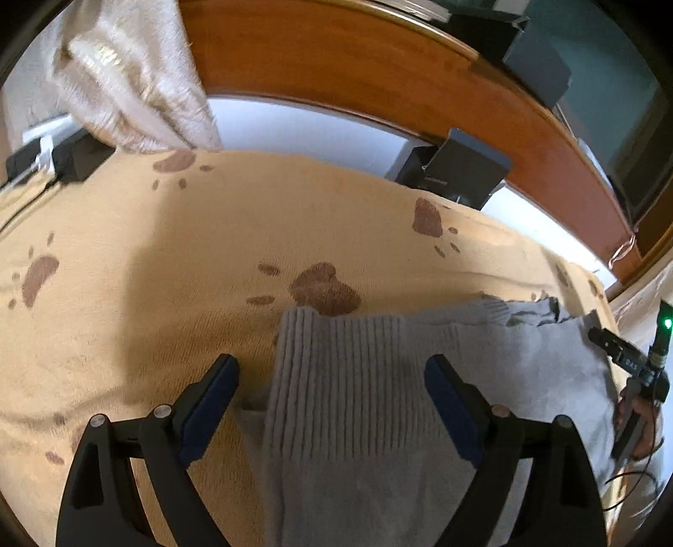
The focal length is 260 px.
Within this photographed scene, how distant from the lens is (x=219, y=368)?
0.093 meters

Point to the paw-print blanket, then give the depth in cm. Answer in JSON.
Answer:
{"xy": [168, 253], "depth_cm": 13.4}

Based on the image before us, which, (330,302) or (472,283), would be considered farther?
(472,283)

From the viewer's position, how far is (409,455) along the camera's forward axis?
9.4cm

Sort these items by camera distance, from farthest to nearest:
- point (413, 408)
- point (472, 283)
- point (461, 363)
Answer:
point (472, 283)
point (461, 363)
point (413, 408)

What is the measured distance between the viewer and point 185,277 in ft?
0.426

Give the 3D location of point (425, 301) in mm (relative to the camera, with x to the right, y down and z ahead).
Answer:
(65, 10, 169)

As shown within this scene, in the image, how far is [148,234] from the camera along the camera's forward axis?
0.136 meters

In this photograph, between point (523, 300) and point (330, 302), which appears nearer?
point (330, 302)

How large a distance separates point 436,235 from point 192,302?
0.199 m

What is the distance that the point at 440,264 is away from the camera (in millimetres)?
195

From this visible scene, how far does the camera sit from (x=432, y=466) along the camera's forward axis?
0.093 metres

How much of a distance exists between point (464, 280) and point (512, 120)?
17.9cm

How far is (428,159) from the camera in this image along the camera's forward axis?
216 mm

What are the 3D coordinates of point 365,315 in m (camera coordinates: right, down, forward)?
(0.020, 0.017, 0.150)

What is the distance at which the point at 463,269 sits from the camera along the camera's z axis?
0.663 feet

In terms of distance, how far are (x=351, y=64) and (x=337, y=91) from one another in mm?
30

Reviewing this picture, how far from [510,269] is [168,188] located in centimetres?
32.9
